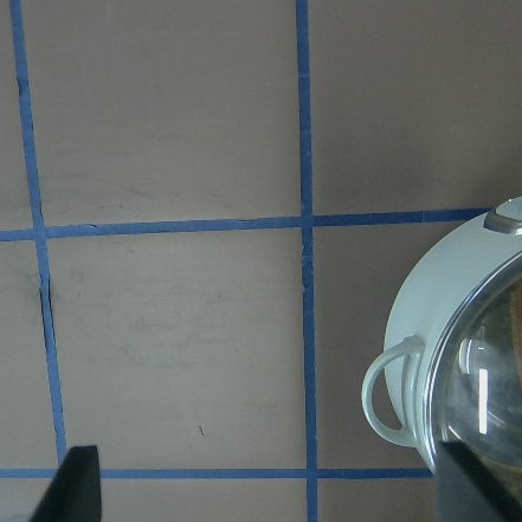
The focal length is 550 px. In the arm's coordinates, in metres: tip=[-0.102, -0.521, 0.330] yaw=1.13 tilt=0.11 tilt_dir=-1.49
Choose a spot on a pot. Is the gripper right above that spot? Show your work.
Pot: at (417, 317)
Going straight down, the gripper lands at: (268, 266)
Gap right in the image ≈ 0.107 m
Gap up in the image ≈ -0.023 m
Image right, in the arm's axes = (cos(yaw), sin(yaw)) = (cos(1.13), sin(1.13)) = (0.427, 0.904)
Image up, in the arm's axes = (-sin(yaw), cos(yaw)) = (-0.904, 0.427)
Move = gap right × image right + gap up × image up = 0.107 × (0.427, 0.904) + (-0.023) × (-0.904, 0.427) = (0.066, 0.087) m
New position = tip + move = (-0.102, -0.521) + (0.066, 0.087) = (-0.036, -0.434) m
Distance to move = √(0.066² + 0.087²) = 0.109 m
Lined up (within 0.02 m)? 0.109 ≥ 0.02, so no
